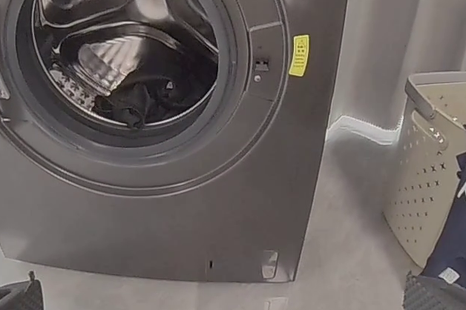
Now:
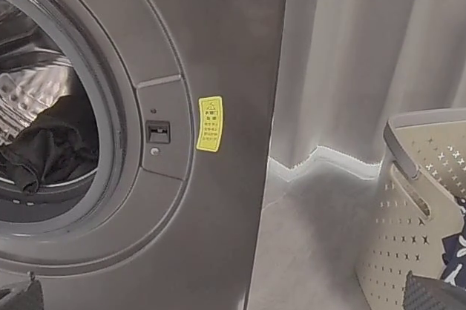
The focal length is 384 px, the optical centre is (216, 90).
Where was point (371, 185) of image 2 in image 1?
[390, 147]
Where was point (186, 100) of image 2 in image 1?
[284, 39]
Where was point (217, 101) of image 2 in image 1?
[306, 38]
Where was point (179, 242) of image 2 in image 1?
[266, 153]
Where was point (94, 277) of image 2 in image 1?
[192, 193]
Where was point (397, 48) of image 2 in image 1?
[410, 27]
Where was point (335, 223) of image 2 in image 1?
[361, 177]
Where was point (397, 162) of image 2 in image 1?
[417, 107]
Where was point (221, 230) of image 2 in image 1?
[298, 141]
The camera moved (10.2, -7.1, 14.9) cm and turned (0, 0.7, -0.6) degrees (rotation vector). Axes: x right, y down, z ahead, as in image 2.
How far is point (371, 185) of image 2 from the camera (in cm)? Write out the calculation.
In image 1: (390, 147)
Lens distortion: too large to triangulate
Depth by eye ≈ 96.9 cm
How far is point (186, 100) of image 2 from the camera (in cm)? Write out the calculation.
In image 1: (284, 39)
Lens distortion: small
With the camera's turn undone = (284, 39) rotated by (0, -0.7, 0.6) degrees = (280, 40)
Parallax in x = 280 - 186 = 94 px
Pixels from centre = 280 - 216 = 64 px
Depth = (focal length · move right - pixels from centre · move ahead) / parallax = (384 · 10.2 - 64 · 14.9) / 94 = (3916.8 - 953.6) / 94 = 2963.2 / 94 = 31.5 cm
